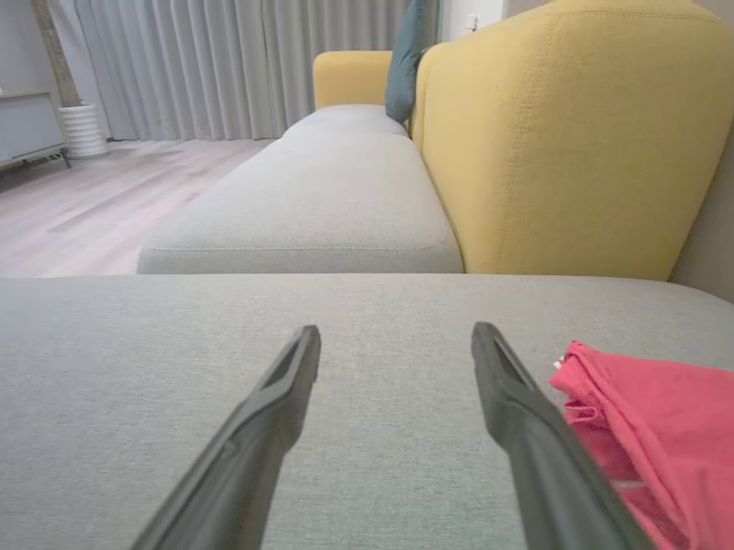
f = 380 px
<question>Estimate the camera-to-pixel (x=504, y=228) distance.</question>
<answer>54.5cm</answer>
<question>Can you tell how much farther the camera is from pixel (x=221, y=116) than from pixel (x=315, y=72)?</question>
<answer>99.3cm</answer>
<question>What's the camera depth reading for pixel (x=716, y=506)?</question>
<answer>15.4cm</answer>
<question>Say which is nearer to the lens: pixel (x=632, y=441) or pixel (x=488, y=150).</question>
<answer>pixel (x=632, y=441)</answer>
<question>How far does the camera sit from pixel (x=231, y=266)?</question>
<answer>61.5cm</answer>
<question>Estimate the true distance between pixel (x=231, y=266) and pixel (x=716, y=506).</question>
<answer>61.0cm</answer>
